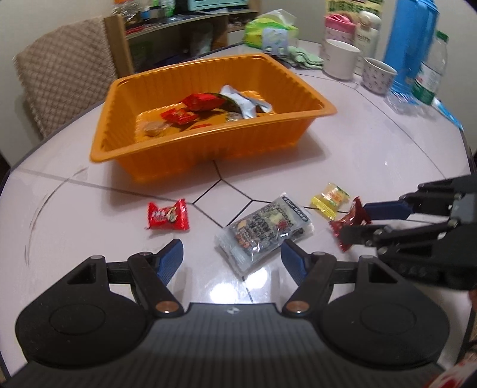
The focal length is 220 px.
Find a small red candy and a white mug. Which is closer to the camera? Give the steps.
Small red candy: at (173, 217), depth ≈ 20.6 cm
White mug: at (340, 59), depth ≈ 40.3 cm
Compare the depths: 20.6 < 40.3
Closer to the camera: small red candy
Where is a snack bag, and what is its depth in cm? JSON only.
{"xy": [249, 239], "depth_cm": 18.2}
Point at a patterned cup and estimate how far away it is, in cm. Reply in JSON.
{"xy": [378, 74], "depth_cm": 37.4}
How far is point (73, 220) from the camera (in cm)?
21.8
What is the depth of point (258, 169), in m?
0.265
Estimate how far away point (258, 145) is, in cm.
26.6
